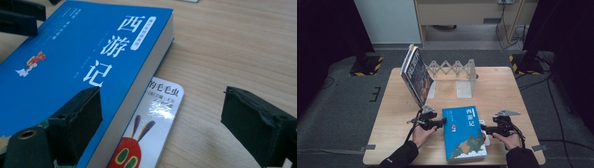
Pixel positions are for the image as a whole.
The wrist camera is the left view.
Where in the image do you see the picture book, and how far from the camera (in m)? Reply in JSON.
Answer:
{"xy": [154, 118], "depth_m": 0.141}

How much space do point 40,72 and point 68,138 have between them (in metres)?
0.128

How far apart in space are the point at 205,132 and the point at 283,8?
182 mm

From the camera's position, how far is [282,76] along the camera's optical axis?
0.145 m

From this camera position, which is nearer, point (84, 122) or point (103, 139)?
point (84, 122)

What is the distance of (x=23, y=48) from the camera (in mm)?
184

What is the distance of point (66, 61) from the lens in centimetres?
15.5

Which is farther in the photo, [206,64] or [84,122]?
[206,64]

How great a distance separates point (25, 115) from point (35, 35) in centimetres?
11.1

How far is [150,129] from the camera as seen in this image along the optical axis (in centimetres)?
13.7

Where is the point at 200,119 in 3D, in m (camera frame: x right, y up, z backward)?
(0.049, -0.033, -0.143)

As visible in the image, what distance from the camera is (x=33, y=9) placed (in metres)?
0.223

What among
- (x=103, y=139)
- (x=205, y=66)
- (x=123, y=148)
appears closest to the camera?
(x=103, y=139)

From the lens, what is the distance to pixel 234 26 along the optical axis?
18.6cm

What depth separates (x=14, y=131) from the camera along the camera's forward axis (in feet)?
0.355

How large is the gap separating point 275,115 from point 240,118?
19mm

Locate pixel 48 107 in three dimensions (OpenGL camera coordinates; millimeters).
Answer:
(-81, -20, -122)

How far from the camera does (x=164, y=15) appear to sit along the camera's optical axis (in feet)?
0.513

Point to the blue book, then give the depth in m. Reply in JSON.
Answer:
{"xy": [70, 63], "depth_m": 0.153}
